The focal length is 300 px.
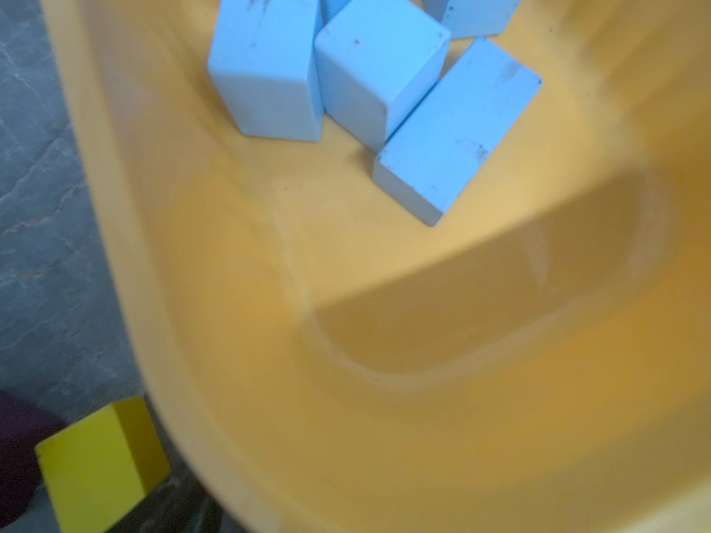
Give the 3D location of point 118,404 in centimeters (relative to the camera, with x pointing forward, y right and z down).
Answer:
(9.2, -7.2, 4.0)

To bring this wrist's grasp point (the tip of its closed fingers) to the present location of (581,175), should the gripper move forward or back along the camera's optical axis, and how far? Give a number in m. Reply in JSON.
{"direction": "forward", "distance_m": 0.020}

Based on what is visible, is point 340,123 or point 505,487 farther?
point 340,123

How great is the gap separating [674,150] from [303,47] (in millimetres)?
133

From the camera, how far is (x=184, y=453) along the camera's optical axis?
0.125ft

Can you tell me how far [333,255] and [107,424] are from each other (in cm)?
8.3

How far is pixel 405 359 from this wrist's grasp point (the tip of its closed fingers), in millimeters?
27

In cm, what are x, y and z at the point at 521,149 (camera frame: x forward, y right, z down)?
(11.6, 6.5, -4.3)

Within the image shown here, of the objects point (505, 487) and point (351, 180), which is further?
point (351, 180)

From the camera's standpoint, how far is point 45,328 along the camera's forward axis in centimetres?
10.6

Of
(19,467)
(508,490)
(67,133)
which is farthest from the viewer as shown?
(67,133)

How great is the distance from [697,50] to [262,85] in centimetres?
13.8

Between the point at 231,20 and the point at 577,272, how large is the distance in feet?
0.45

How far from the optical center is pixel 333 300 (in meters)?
0.10

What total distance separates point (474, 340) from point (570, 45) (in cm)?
12.1

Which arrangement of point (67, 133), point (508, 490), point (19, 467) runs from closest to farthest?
point (508, 490), point (19, 467), point (67, 133)

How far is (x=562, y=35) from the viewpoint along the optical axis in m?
0.12

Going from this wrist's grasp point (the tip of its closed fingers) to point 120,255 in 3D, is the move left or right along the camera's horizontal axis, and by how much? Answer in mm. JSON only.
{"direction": "left", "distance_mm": 35}

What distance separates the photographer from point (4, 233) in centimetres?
11.2

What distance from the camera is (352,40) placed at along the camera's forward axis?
8.9 cm

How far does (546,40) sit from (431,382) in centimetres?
14.0

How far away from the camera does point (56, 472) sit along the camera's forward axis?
87 millimetres

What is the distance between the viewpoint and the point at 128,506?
8.5cm

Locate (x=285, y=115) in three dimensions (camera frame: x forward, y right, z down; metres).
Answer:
(0.102, -0.024, -0.048)

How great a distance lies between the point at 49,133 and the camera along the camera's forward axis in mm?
120

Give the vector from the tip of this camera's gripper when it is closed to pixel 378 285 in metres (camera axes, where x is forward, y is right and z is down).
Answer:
(0.011, 0.007, -0.045)
